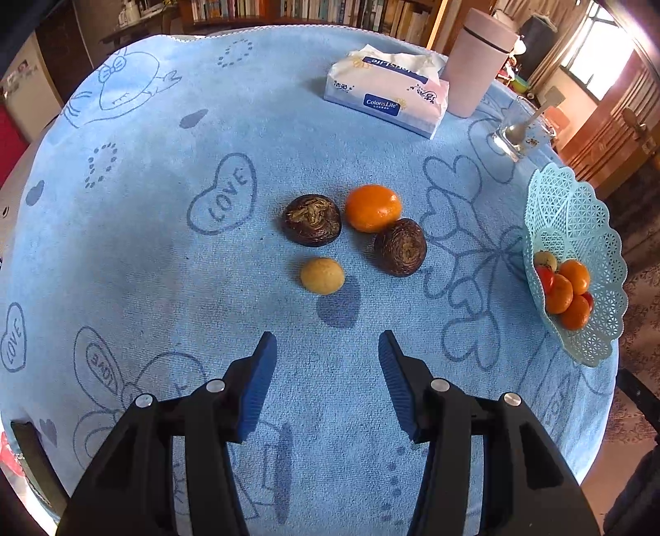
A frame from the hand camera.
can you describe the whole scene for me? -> a two-fingered gripper is open over a table covered with a blue cloth printed with hearts and cartoon drawings. a few round items sit in the middle, with a tissue pack, a pink bottle, a glass and a fruit basket around the far and right sides. shelves of books and a bright window are in the background.
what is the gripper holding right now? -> nothing, it's empty
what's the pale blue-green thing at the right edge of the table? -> it's a lacy-looking basket with some fruit in it.
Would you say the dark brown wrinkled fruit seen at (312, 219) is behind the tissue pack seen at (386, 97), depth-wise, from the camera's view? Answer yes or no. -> No.
